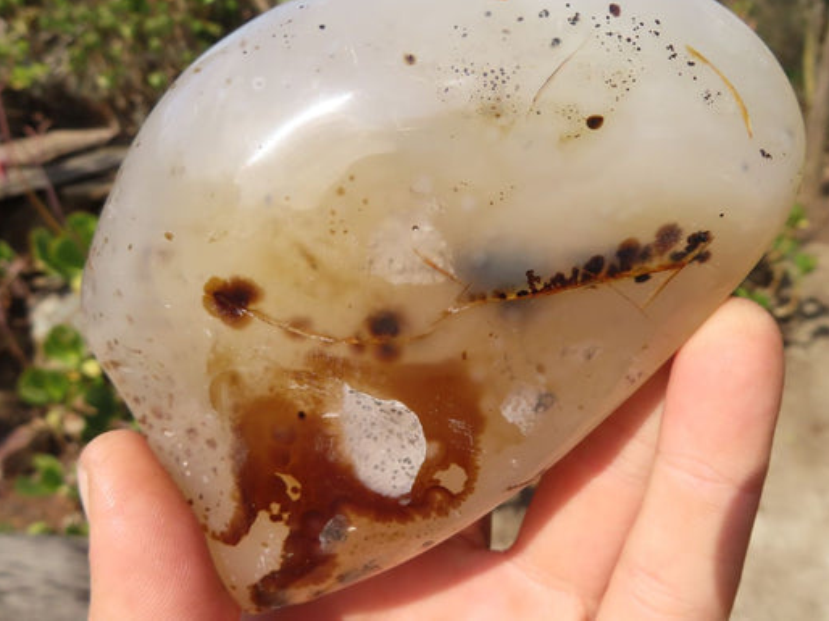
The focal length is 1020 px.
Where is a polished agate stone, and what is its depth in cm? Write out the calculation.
Pixel: (428, 244)
Endpoints: (152, 442), (733, 16)
Size in pixels = √((733 − 152)² + (442 − 16)²) = 720 px
Actual size ≈ 11.3 cm
Depth = focal length × actual size ÷ size in pixels = 1020 × 11.3 ÷ 720 = 16.0 cm
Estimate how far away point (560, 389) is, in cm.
16.4
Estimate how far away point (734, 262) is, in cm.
16.3
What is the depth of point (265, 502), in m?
0.164
